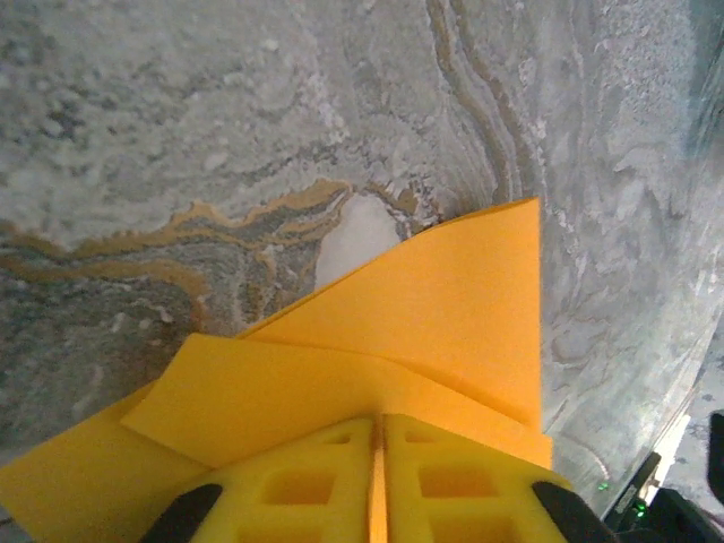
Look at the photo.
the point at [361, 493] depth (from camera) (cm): 6.2
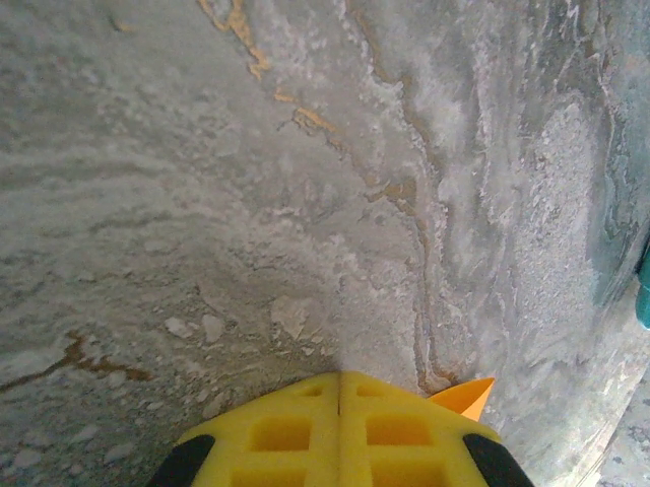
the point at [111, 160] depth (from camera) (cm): 4.8
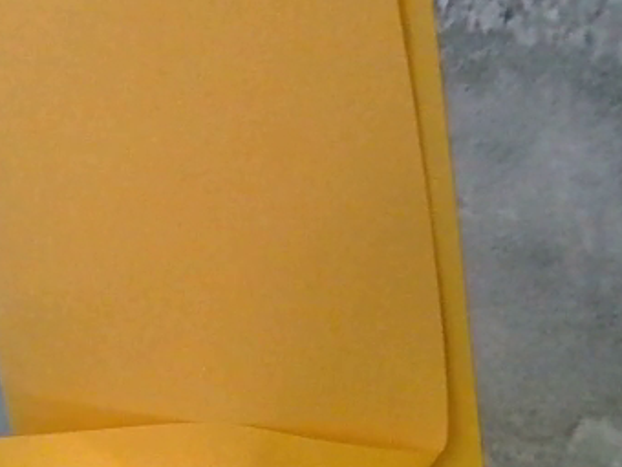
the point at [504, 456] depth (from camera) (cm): 6.8
